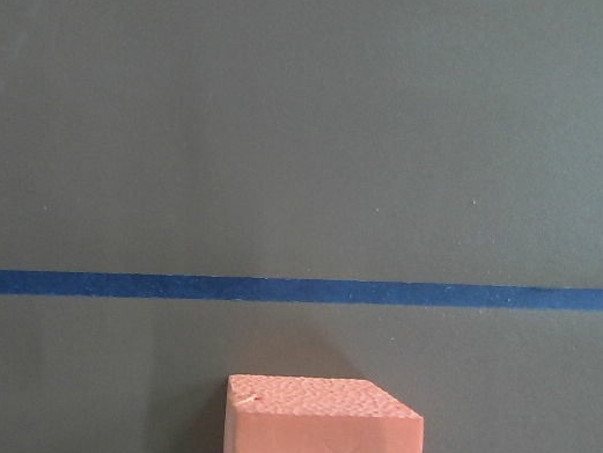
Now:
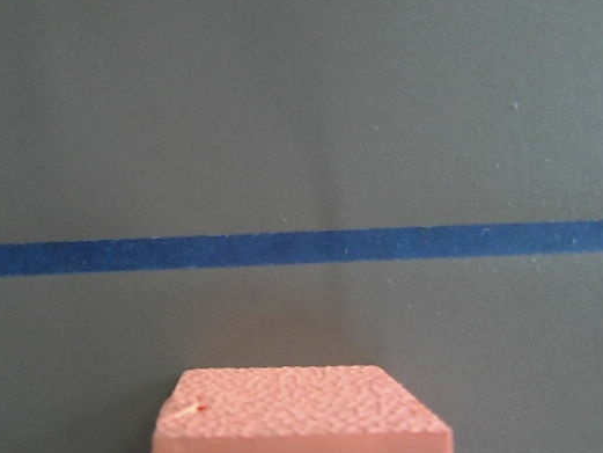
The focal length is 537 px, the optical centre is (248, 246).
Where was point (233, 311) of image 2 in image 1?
[267, 333]
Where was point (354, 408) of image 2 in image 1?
[359, 403]
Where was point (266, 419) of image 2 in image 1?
[305, 406]
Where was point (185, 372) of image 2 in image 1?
[231, 376]
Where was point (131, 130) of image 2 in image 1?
[203, 196]
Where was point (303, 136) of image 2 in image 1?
[326, 211]
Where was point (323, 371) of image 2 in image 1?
[330, 381]
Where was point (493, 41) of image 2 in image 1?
[461, 155]
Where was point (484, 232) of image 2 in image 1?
[447, 289]
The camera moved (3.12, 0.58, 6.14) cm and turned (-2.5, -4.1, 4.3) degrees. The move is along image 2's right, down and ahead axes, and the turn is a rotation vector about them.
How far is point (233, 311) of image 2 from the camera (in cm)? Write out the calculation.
In image 1: (267, 333)
Lens distortion: small
Without the rotation = (267, 333) rotated by (2.5, 4.1, -4.3) degrees = (311, 306)
Shift in x = 311 − 233 = 78 px
Pixels from centre = 311 − 248 = 63 px
Depth = (focal length × move right − pixels from centre × move ahead) ÷ shift = (537 × 3.12 − 63 × 6.14) ÷ 78 = (1675.44 − 386.82) ÷ 78 = 1288.62 ÷ 78 = 16.5 cm
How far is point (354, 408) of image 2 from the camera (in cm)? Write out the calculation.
In image 1: (359, 403)
Lens distortion: small
Without the rotation = (359, 403) rotated by (2.5, 4.1, -4.3) degrees = (409, 370)
Shift in x = 409 − 354 = 55 px
Pixels from centre = 409 − 248 = 161 px
Depth = (focal length × move right − pixels from centre × move ahead) ÷ shift = (537 × 3.12 − 161 × 6.14) ÷ 55 = (1675.44 − 988.54) ÷ 55 = 686.9 ÷ 55 = 12.5 cm
